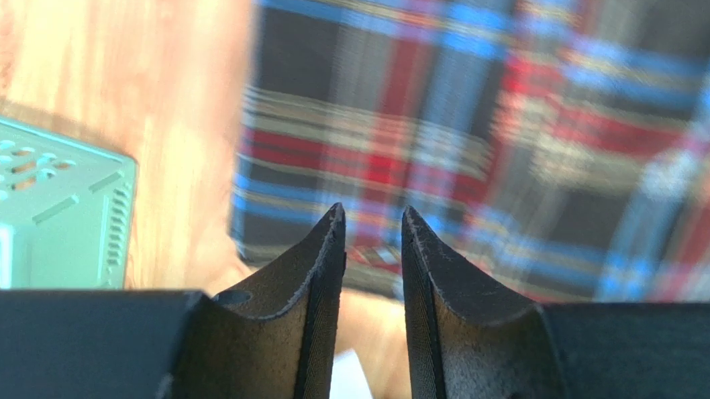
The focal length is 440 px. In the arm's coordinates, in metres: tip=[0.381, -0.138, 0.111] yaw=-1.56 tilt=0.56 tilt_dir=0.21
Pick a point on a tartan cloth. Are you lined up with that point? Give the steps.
Tartan cloth: at (545, 98)
Spot straight below the gripper: (396, 141)
Offset right in the picture ≈ 0.076 m
Offset up in the picture ≈ 0.026 m
Picture right, in the arm's axes = (cos(yaw), sin(yaw)) = (cos(-1.56), sin(-1.56)) = (0.011, -1.000)
Picture up, in the arm's axes = (-sin(yaw), cos(yaw)) = (1.000, 0.011)
Move = offset right × picture right + offset up × picture up = 0.076 × (0.011, -1.000) + 0.026 × (1.000, 0.011) = (0.027, -0.076) m
New position = tip + move = (0.381, -0.138) + (0.027, -0.076) = (0.408, -0.214) m
Distance to move = √(0.027² + (-0.076)²) = 0.081 m
Lined up (within 0.02 m)? 0.081 ≥ 0.02, so no
